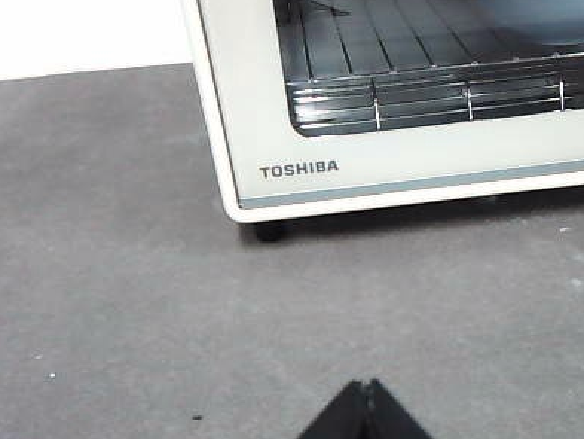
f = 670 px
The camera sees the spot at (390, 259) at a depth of 36.5 cm.
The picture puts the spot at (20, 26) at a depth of 68.6 cm.
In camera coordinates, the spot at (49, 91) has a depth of 68.0 cm.
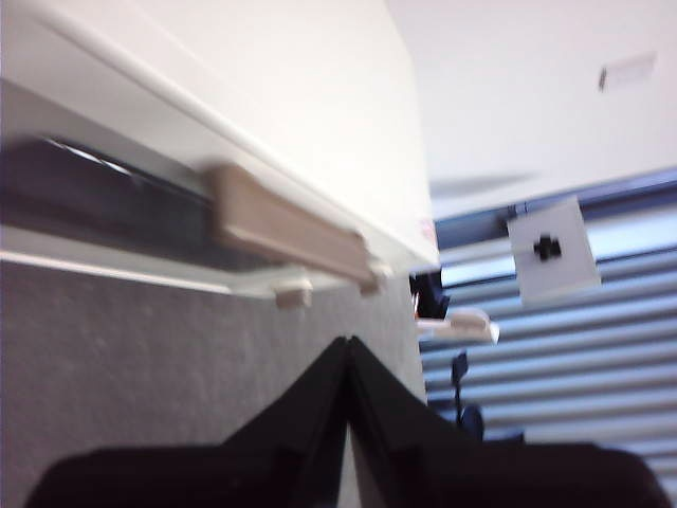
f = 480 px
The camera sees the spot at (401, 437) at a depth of 7.9 cm.
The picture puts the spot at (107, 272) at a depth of 33.3 cm.
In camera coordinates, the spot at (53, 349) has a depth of 29.1 cm.
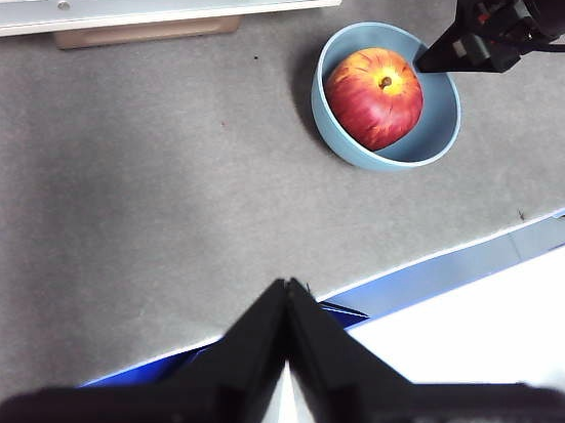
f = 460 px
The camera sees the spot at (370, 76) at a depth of 32.2 cm.
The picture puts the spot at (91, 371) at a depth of 28.5 cm.
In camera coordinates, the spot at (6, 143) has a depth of 30.2 cm.
